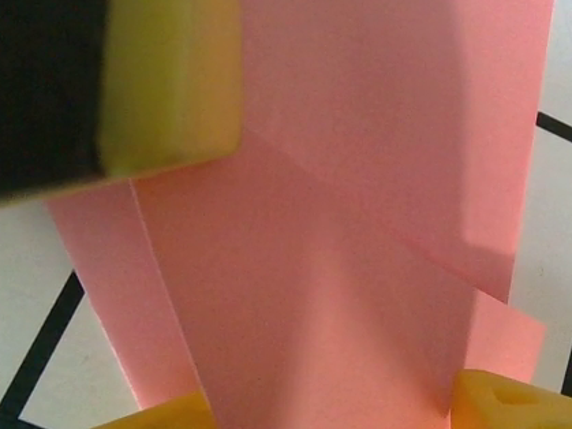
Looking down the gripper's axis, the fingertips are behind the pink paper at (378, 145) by 1.7 inches.
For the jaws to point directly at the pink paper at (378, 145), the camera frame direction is up.
